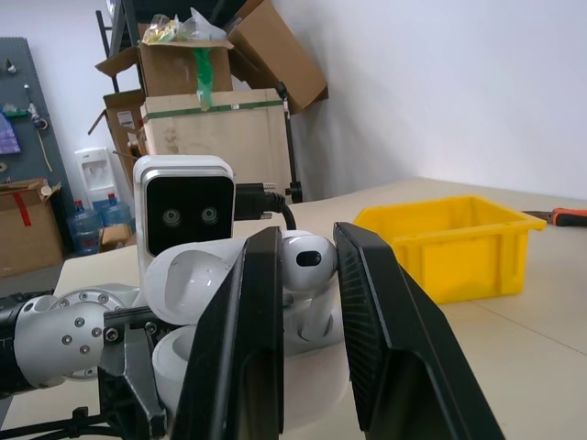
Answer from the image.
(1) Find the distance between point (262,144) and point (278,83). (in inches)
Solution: approx 6.8 inches
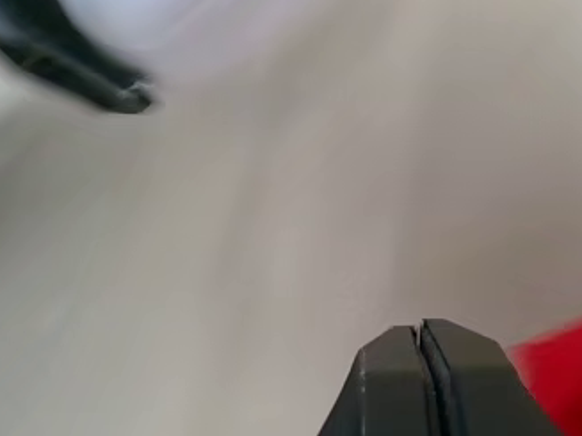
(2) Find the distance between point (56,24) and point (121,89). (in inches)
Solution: approx 0.7 inches
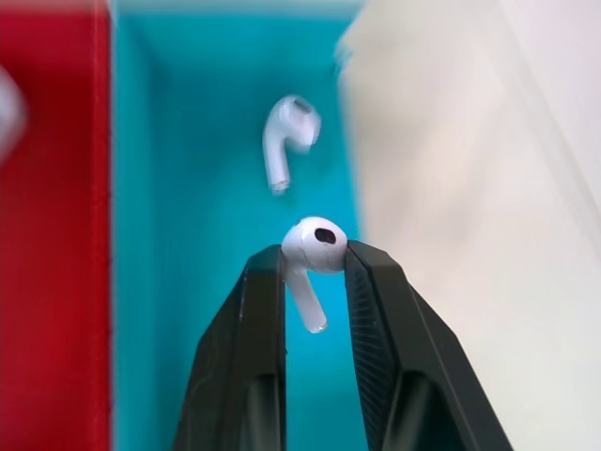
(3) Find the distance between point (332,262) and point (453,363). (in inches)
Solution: approx 1.5 inches
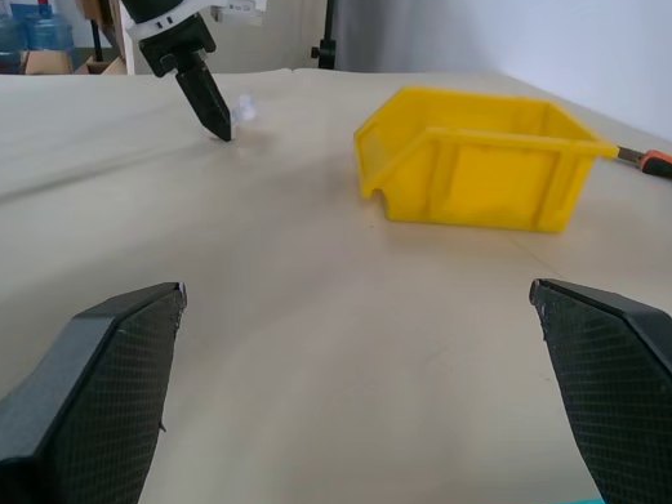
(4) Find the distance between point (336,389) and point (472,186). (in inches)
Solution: approx 8.2 inches
